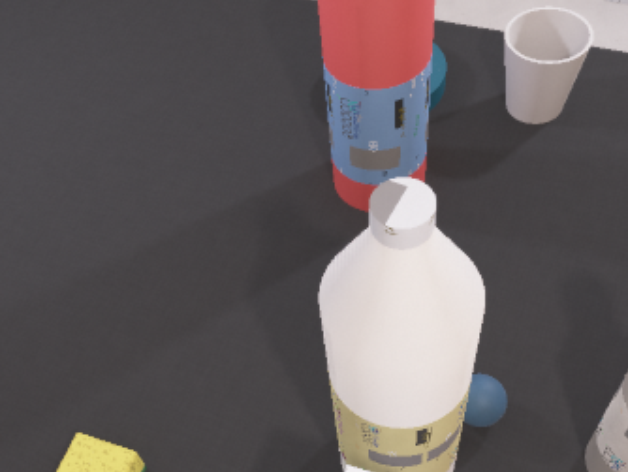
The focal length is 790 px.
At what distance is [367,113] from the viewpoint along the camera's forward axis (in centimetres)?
65.6

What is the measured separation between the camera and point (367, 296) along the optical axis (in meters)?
0.391

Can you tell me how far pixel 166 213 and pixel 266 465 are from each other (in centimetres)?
28.4

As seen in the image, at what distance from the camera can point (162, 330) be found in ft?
2.290

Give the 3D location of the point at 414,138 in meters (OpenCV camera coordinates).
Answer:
(0.085, -0.083, 0.695)

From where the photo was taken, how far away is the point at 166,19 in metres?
0.960

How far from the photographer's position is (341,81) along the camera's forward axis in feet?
2.107

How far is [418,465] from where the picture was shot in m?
0.516

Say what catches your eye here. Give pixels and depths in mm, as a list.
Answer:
- bottle (401, 339): 394 mm
- ball (484, 401): 594 mm

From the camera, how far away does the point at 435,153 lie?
0.796 meters

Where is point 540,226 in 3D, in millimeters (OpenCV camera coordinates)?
(203, -8, 733)

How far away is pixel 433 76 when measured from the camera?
2.709 feet
